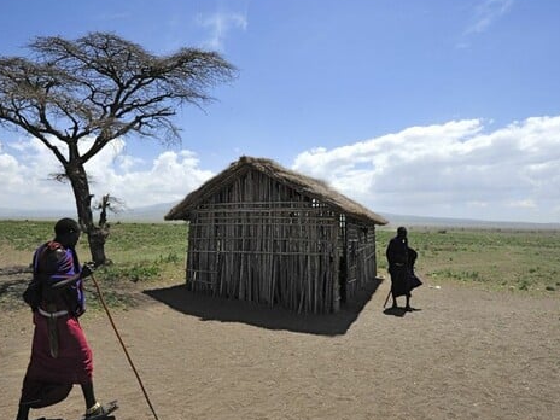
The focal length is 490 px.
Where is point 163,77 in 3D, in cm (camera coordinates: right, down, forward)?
(-385, -436, 1604)

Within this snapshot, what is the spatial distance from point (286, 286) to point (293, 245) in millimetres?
925

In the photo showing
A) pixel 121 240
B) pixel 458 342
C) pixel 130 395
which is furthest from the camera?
pixel 121 240

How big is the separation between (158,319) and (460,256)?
2159cm

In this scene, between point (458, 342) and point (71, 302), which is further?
point (458, 342)

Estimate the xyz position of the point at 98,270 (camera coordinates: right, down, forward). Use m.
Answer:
(-5.33, 1.79, 14.27)

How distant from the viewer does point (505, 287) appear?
1592cm

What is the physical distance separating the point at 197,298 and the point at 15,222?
41.7 m

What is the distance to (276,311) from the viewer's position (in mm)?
10623

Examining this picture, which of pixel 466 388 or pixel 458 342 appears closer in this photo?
pixel 466 388

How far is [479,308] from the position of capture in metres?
12.1

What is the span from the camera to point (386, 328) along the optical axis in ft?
31.3

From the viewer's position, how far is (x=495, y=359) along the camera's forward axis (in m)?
7.57

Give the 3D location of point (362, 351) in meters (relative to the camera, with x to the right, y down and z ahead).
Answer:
(1.28, 2.20, 7.81)

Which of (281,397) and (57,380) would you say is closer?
(57,380)

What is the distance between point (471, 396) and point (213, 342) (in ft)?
13.3

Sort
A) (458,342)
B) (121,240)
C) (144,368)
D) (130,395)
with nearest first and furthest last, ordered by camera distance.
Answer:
(130,395) → (144,368) → (458,342) → (121,240)

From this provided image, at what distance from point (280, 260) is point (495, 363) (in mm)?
4873

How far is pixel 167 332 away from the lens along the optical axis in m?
8.72

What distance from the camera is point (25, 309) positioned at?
362 inches

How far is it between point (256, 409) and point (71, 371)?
76.8 inches

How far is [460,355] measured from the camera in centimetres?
769

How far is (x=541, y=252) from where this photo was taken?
32506mm
